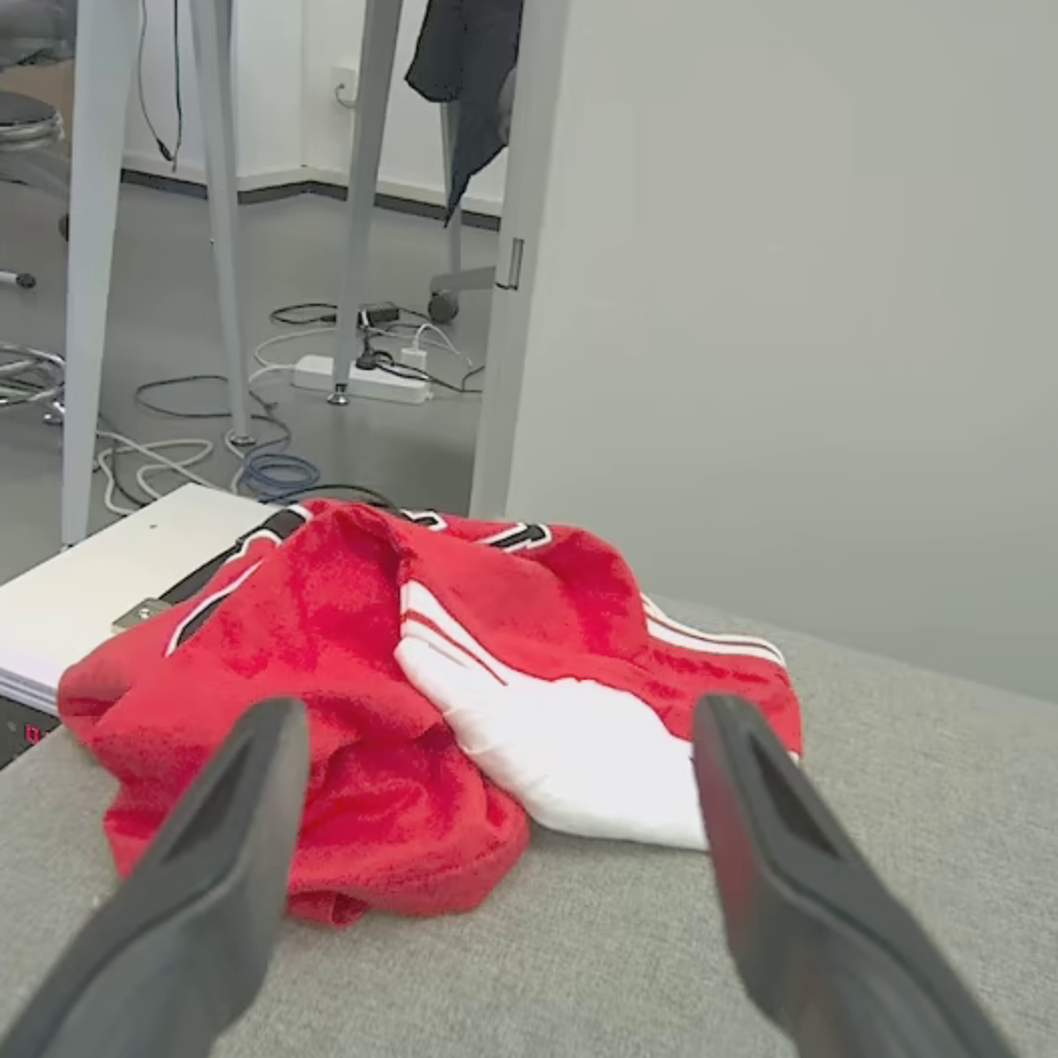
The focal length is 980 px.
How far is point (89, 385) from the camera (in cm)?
106.4
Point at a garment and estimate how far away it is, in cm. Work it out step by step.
Pixel: (357, 588)
Edge pixels: (408, 515), (450, 909)
Span in pixels = sqrt((450 - 408)^2 + (909 - 515)^2) = 396 px
True span ≈ 12.8 cm
Depth = focal length * true span / span in pixels = 980 * 12.8 / 396 = 31.7 cm
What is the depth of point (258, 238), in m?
2.565
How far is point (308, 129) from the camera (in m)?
3.003
